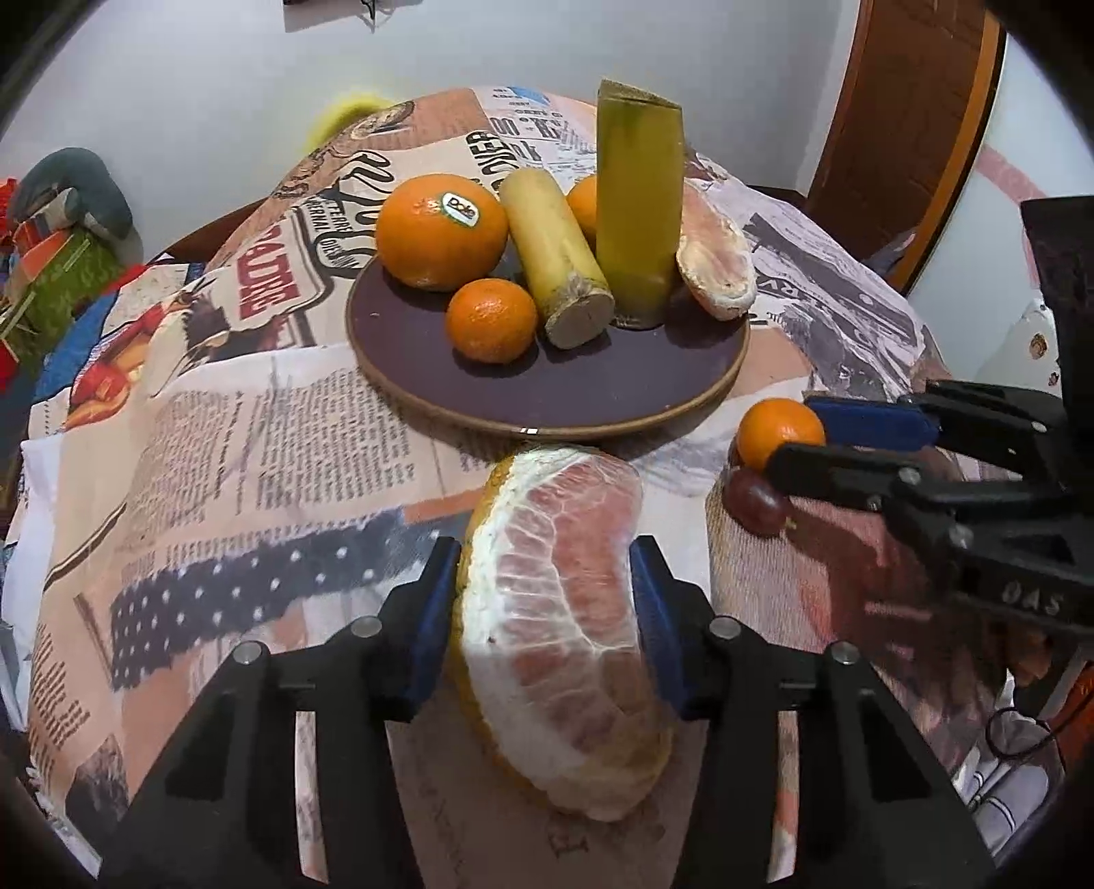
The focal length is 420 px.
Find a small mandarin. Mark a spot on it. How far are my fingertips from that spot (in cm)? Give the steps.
Where the fingertips would meet: pixel (548, 551), depth ≈ 13.1 cm
Small mandarin: pixel (491, 319), depth ≈ 15.3 cm
Forward = object depth - fingertip depth = 15.3 - 13.1 = 2.2 cm
Right of the fingertips ≈ -2.2 cm
Down from the fingertips ≈ -8.1 cm
Straight-line distance = sqrt(forward^2 + right^2 + down^2) = sqrt(2.2^2 + (-2.2)^2 + (-8.1)^2) = 8.7 cm
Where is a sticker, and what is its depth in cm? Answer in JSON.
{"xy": [461, 208], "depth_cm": 16.4}
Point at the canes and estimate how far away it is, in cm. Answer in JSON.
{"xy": [550, 245], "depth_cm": 16.8}
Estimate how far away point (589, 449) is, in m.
0.140
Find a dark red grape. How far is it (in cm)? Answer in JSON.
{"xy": [755, 502], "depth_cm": 12.7}
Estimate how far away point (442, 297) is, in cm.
19.9
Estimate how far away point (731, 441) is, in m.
0.155
